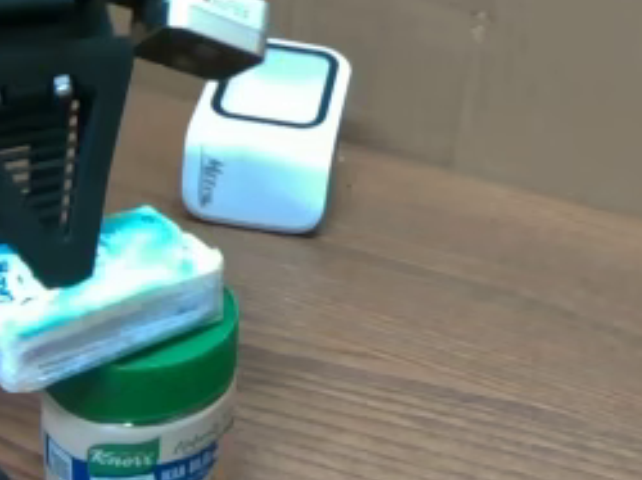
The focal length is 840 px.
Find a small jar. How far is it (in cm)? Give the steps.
Location: (137, 417)
Endpoints: (42, 418), (229, 418)
Size in pixels = 229 − 42 = 187 px
Real size ≈ 6.0 cm
Distance from the camera = focal length × real size ÷ size in pixels = 840 × 6.0 ÷ 187 = 27.0 cm
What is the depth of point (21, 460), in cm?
32.7
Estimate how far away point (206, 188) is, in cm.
50.9
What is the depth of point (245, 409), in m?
0.37
